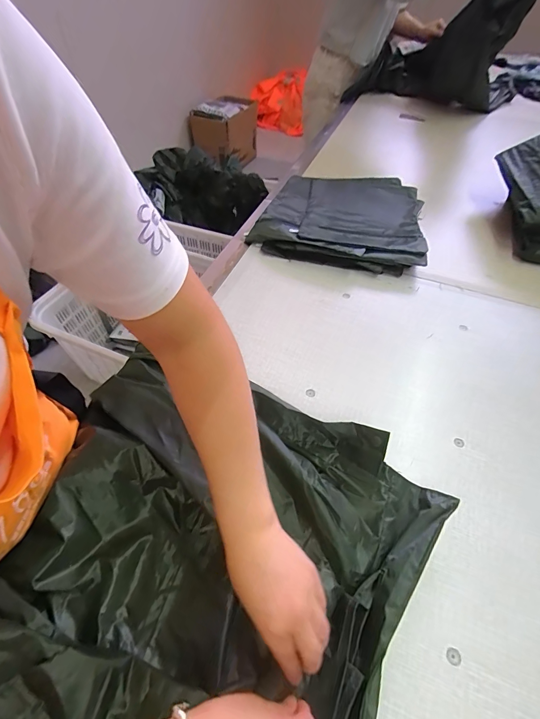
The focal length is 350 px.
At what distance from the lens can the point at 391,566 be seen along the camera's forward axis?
36.2cm

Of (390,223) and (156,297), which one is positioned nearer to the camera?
(156,297)

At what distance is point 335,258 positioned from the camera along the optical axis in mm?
713

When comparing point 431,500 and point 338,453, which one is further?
point 338,453

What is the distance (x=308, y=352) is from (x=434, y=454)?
0.24 metres

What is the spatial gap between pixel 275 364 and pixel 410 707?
418 millimetres

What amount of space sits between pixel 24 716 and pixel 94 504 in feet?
0.55

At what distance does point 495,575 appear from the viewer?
395mm

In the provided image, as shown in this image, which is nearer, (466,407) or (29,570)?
(29,570)

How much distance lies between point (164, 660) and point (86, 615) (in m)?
0.09

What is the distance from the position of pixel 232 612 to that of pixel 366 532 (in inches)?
6.48

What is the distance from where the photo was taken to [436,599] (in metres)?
0.38

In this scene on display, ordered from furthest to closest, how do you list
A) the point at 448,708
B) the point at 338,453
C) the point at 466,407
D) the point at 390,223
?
the point at 390,223
the point at 466,407
the point at 338,453
the point at 448,708

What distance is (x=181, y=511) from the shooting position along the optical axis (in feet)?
1.35

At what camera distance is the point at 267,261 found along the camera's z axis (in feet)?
2.40

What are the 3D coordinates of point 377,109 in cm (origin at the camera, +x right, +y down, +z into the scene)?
(40.3, -94.0, 130.7)

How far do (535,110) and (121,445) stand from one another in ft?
7.45

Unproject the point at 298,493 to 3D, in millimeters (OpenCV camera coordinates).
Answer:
(34, 159, 414)

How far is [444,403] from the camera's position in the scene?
53.0 cm

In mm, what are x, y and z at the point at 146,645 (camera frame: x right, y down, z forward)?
(-122, 282, 343)

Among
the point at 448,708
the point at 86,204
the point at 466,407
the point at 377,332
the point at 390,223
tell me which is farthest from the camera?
the point at 390,223

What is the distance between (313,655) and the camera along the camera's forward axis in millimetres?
297

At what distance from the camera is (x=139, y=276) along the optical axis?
249mm
